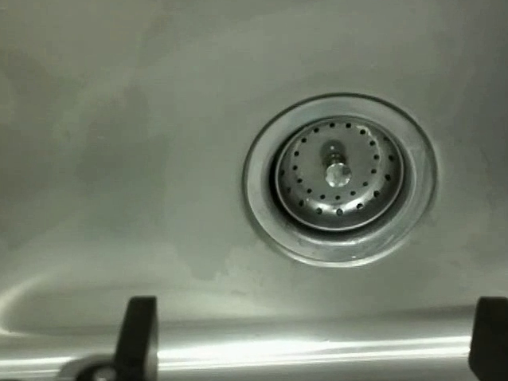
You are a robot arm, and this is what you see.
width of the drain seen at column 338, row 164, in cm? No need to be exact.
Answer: About 11 cm
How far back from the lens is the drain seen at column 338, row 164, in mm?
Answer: About 360 mm
